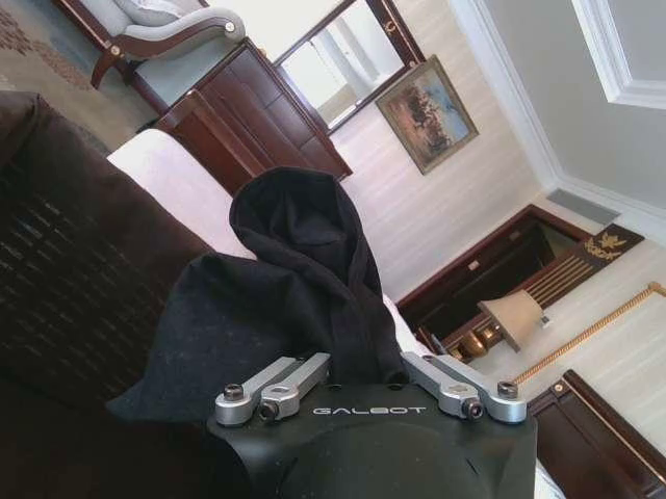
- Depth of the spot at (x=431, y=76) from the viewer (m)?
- 3.36 meters
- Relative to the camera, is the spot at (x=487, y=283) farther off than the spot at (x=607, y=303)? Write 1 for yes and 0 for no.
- 1
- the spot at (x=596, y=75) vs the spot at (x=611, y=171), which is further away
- the spot at (x=611, y=171)
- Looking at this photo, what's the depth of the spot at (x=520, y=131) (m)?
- 3.71 meters
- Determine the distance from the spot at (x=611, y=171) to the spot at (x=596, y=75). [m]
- 0.91 meters
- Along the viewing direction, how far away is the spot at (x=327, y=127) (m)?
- 3.34 meters
